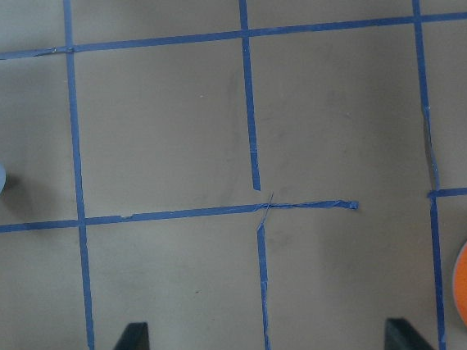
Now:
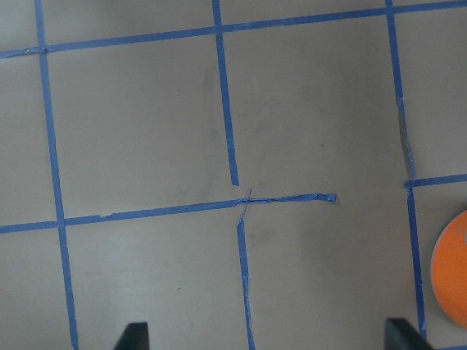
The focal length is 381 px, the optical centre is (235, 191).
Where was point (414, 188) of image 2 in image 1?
[437, 198]
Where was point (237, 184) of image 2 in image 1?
[258, 188]
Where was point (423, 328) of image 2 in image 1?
[442, 341]
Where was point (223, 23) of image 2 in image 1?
[249, 27]
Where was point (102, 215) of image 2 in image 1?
[122, 216]
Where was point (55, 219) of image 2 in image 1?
[76, 218]
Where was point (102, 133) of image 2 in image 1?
[126, 133]
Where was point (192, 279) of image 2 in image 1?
[210, 283]
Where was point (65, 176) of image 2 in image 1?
[88, 176]
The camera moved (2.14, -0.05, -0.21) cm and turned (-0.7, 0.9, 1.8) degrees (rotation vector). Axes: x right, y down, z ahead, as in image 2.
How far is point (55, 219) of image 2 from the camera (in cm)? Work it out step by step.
Match in image 1: (76, 218)
Lens distortion: small
Without the rotation = (76, 218) rotated by (0.7, -0.9, -1.8) degrees = (70, 219)
Shift in x = 70 - 55 = 15 px
Pixels from centre = 70 - 235 = -165 px
Depth = (focal length * move right - pixels from centre * move ahead) / shift = (381 * 2.14 - (-165) * (-0.21)) / 15 = (815.34 - 34.65) / 15 = 780.69 / 15 = 52.0 cm
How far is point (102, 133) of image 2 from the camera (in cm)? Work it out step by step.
Match in image 1: (126, 133)
Lens distortion: small
Without the rotation = (126, 133) rotated by (0.7, -0.9, -1.8) degrees = (117, 132)
Shift in x = 117 - 102 = 15 px
Pixels from centre = 117 - 235 = -118 px
Depth = (focal length * move right - pixels from centre * move ahead) / shift = (381 * 2.14 - (-118) * (-0.21)) / 15 = (815.34 - 24.78) / 15 = 790.56 / 15 = 52.7 cm
